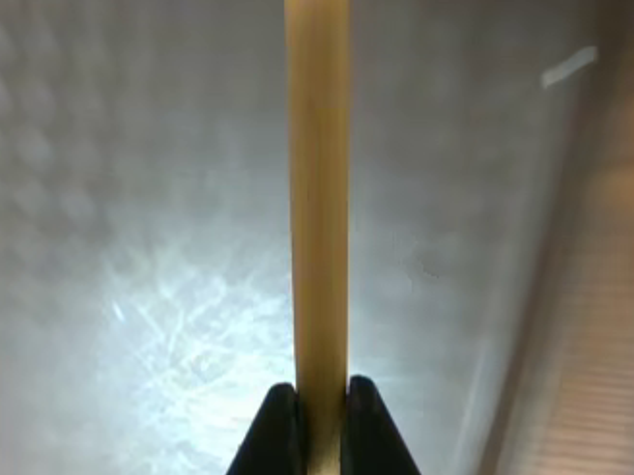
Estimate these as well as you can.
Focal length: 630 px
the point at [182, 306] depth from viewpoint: 9.0 inches
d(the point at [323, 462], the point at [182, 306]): 5.7 inches
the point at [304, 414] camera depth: 3.6 inches
